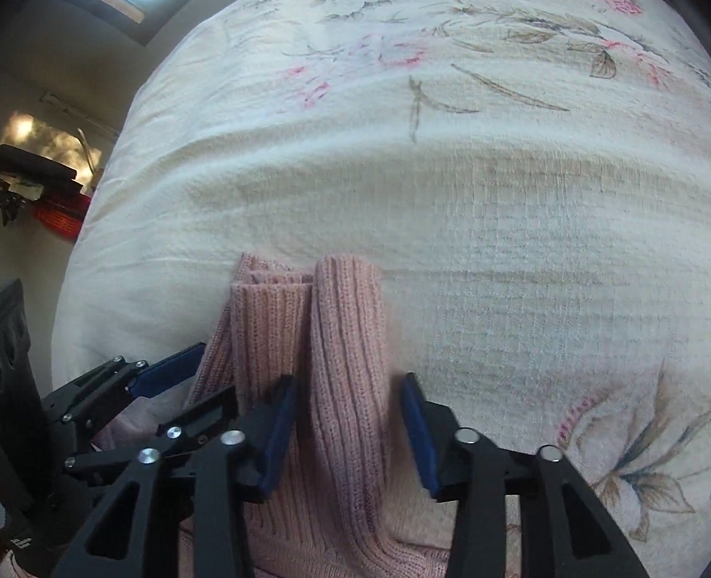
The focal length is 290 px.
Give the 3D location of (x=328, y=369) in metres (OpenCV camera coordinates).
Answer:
(-0.010, 0.029, 0.104)

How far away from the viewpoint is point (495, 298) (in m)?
0.10

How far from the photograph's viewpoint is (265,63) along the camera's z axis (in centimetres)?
24.6

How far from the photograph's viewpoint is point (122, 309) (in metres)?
0.20

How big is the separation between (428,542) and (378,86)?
0.25 m

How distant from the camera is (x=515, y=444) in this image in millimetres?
86

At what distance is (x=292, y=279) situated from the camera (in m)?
0.12

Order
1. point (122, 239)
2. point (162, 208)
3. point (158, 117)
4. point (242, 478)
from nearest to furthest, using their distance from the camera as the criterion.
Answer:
1. point (242, 478)
2. point (162, 208)
3. point (122, 239)
4. point (158, 117)

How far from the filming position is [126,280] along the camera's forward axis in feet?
0.68

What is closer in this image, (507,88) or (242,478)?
(242,478)

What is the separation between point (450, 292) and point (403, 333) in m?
0.03

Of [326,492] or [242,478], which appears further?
[326,492]

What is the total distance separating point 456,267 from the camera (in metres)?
0.11

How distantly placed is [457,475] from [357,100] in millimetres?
196

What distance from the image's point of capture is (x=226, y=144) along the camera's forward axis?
0.19m

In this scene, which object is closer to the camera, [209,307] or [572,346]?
[572,346]

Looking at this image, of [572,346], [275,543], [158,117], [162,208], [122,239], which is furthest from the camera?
[158,117]

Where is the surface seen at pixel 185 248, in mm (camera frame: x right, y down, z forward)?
(-117, -30, 177)

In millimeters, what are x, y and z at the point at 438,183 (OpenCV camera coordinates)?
(37, -47, 121)

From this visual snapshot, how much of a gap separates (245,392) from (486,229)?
0.12 meters

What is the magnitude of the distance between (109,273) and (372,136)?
296 mm

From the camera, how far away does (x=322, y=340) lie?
0.352 ft

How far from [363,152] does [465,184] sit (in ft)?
0.18
